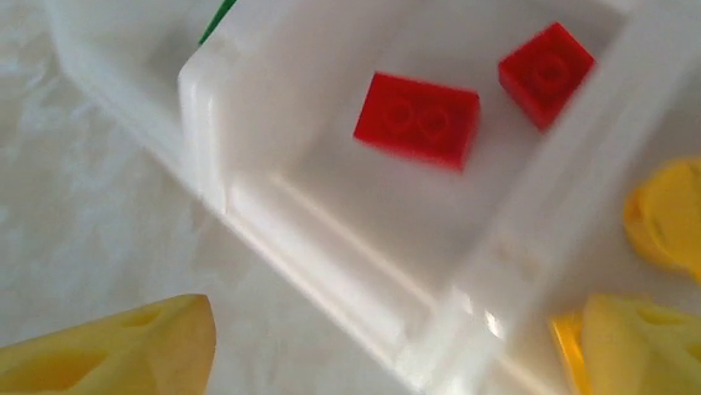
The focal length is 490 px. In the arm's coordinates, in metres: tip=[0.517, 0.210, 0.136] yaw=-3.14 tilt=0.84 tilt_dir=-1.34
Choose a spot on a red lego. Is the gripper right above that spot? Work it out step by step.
Red lego: at (422, 120)
Spot straight below the gripper: (441, 319)
Offset right in the picture ≈ -0.012 m
Offset up in the picture ≈ 0.079 m
Picture right, in the arm's axes = (cos(yaw), sin(yaw)) = (cos(-3.14), sin(-3.14)) = (-1.000, -0.002)
Picture up, in the arm's axes = (-sin(yaw), cos(yaw)) = (0.002, -1.000)
Move = offset right × picture right + offset up × picture up = -0.012 × (-1.000, -0.002) + 0.079 × (0.002, -1.000) = (0.012, -0.079) m
Goal = tip + move = (0.517, 0.210) + (0.012, -0.079) = (0.529, 0.131) m
Distance to move = √(0.012² + (-0.079)²) = 0.080 m
Lined up (within 0.02 m)? 0.080 ≥ 0.02, so no
